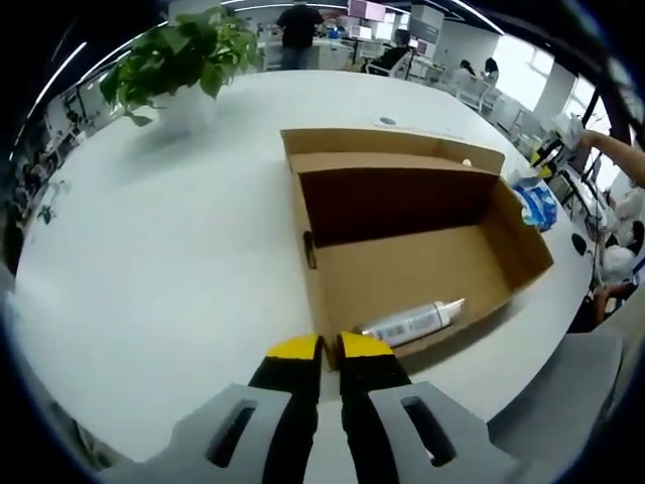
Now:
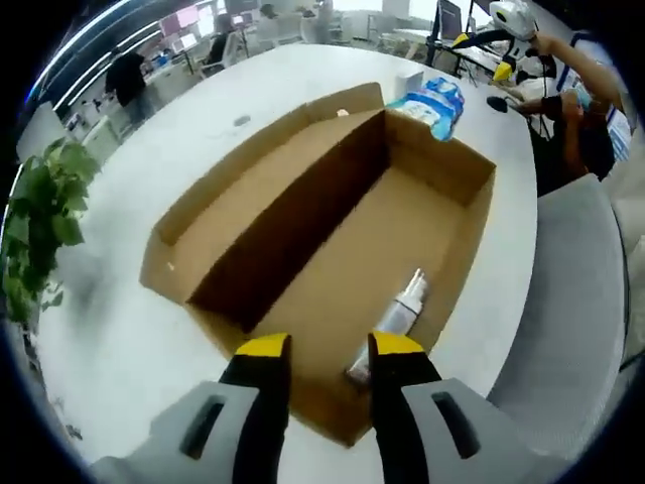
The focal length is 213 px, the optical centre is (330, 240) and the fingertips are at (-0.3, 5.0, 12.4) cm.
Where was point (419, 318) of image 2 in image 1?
[443, 331]
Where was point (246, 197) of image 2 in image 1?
[365, 159]
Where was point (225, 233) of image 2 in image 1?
[341, 163]
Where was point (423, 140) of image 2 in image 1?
[512, 213]
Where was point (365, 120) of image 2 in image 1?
[482, 172]
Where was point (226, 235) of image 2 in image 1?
[342, 164]
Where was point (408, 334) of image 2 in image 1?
[427, 338]
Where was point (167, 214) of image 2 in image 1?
[300, 131]
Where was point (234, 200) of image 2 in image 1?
[356, 157]
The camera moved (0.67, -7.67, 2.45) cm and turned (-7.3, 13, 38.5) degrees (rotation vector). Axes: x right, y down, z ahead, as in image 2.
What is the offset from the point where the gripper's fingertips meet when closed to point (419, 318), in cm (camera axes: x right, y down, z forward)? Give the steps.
In image 1: (443, 331)
Lens distortion: too large to triangulate
Depth by eye ~ 17.2 cm
Right of the camera ~ 8.1 cm
Down from the camera ~ 7.1 cm
From the fingertips = (right, down, depth) - fingertips = (8.1, 7.1, 17.2) - (-0.3, 5.0, 12.4) = (8.4, 2.1, 4.8) cm
Between the fingers? no
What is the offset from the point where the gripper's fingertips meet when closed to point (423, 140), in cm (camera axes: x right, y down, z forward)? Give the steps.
In image 1: (512, 213)
Lens distortion: too large to triangulate
Depth by eye ~ 22.0 cm
Right of the camera ~ 11.3 cm
Down from the camera ~ -12.0 cm
From the fingertips = (right, down, depth) - fingertips = (11.3, -12.0, 22.0) - (-0.3, 5.0, 12.4) = (11.6, -17.0, 9.6) cm
Between the fingers? no
